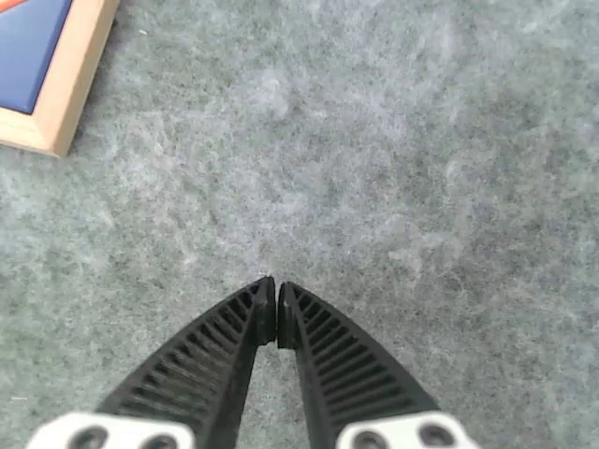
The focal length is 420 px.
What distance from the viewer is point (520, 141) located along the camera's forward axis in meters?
0.15

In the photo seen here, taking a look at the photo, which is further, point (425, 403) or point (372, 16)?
point (372, 16)

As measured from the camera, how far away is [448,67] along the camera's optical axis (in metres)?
0.15

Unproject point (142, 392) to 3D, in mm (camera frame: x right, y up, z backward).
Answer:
(-33, -33, -83)

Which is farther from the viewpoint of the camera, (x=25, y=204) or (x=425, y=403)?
(x=25, y=204)

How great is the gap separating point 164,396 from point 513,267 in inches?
4.58

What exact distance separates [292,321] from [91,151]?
8.7 centimetres

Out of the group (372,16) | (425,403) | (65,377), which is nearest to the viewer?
(425,403)

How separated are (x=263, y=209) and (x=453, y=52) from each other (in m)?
0.09

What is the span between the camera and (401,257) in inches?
5.56

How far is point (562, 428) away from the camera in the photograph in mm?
138

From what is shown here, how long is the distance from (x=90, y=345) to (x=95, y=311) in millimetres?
10

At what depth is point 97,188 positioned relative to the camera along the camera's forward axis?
0.450ft

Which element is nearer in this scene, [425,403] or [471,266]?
[425,403]

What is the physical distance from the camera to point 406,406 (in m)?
0.08

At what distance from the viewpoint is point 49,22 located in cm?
13.5

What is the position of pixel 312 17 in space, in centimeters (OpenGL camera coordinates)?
(0.1, 7.3, -14.9)

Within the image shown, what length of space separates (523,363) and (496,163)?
0.222ft

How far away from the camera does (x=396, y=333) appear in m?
0.14

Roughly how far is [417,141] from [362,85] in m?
0.03

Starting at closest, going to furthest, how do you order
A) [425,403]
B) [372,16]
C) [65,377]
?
[425,403]
[65,377]
[372,16]

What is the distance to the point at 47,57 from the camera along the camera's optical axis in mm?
133

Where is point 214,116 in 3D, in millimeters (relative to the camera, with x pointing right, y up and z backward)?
(-32, 37, -143)
